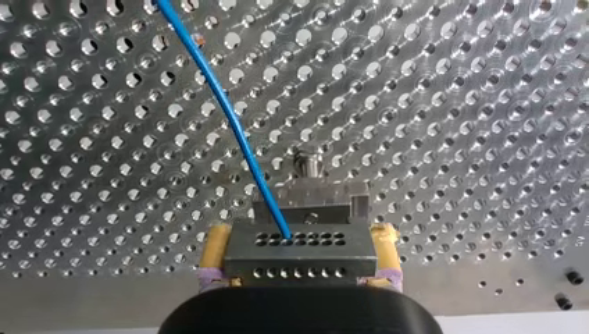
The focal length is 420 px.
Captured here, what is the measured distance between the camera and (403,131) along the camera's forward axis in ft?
0.907

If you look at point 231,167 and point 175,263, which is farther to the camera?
point 175,263

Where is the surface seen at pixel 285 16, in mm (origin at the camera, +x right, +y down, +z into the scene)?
(-6, -91, 236)

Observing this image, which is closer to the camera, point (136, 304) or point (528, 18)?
point (528, 18)

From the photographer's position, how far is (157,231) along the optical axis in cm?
31.9

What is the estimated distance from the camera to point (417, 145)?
0.281 meters

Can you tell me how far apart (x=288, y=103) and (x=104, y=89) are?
0.113 meters

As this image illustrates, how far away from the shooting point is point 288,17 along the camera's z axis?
0.775 ft

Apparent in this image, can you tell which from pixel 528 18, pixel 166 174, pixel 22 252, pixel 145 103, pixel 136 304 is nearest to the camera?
pixel 528 18

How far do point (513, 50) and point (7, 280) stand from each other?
0.409 m

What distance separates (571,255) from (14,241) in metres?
0.437

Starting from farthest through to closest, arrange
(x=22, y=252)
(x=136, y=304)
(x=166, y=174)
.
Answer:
1. (x=136, y=304)
2. (x=22, y=252)
3. (x=166, y=174)

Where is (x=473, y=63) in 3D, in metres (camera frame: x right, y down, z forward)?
(0.105, -0.069, 0.251)

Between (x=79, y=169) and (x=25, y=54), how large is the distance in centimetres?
7.9

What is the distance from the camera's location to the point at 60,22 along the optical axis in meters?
0.237

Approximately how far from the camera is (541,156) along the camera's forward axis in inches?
11.20

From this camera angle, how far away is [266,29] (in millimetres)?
240

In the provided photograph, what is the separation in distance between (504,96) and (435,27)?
0.067 metres

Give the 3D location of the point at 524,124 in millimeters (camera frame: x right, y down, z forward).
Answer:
(147, -35, 272)

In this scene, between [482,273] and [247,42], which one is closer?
[247,42]

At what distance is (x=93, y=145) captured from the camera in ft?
0.919

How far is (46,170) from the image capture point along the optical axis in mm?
289

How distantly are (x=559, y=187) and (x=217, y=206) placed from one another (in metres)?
0.245
